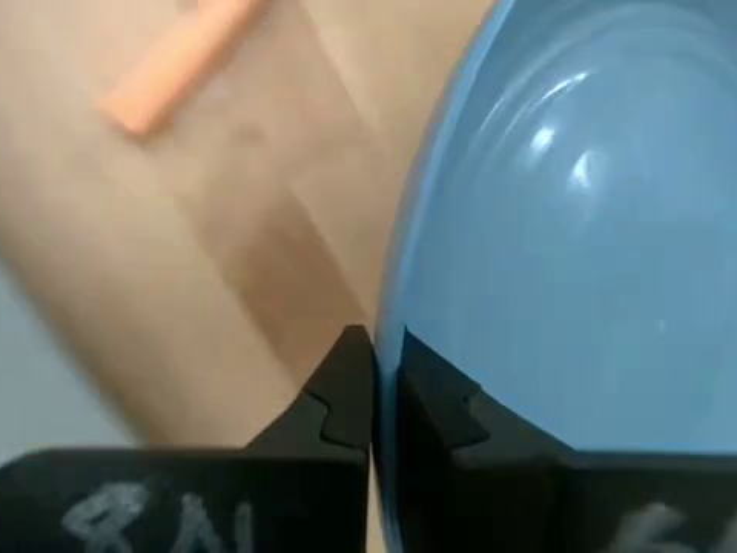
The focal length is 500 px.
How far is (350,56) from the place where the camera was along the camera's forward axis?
0.236 m

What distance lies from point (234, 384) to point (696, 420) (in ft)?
0.561

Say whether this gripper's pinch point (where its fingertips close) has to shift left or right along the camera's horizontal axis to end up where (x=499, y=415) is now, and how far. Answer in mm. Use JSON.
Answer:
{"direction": "right", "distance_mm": 18}

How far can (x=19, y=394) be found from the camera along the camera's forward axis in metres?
0.185

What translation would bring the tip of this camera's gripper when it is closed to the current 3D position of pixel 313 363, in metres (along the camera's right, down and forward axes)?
(-0.026, 0.023, 0.124)

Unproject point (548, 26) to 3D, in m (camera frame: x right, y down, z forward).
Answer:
(0.042, -0.059, 0.120)

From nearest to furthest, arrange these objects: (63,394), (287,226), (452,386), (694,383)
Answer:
(452,386) < (694,383) < (63,394) < (287,226)

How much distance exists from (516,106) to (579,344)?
0.066 m

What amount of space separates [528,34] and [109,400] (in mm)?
202

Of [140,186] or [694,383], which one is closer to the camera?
[694,383]

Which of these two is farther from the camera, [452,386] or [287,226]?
[287,226]

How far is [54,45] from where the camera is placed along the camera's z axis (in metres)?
0.190

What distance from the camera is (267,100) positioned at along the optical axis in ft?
0.729

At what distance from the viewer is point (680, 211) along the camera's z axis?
147mm

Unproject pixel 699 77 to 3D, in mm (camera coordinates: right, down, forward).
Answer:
(88, -53, 141)

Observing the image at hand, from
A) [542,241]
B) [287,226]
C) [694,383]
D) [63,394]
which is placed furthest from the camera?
[287,226]

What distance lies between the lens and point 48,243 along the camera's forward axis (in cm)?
19.1

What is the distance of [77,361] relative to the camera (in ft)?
0.645

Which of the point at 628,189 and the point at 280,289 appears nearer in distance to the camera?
the point at 628,189

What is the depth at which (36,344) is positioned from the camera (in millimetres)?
187

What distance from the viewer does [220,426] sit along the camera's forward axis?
21.9cm

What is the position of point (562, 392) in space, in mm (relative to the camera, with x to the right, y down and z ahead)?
(52, 32, 140)

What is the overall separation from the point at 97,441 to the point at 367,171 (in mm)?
168

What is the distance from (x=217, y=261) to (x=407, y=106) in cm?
12.0

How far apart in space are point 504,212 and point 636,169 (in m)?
0.041

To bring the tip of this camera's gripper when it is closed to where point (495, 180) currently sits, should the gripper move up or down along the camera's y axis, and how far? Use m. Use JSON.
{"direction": "up", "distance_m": 0.041}

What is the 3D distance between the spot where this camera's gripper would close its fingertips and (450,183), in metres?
0.045
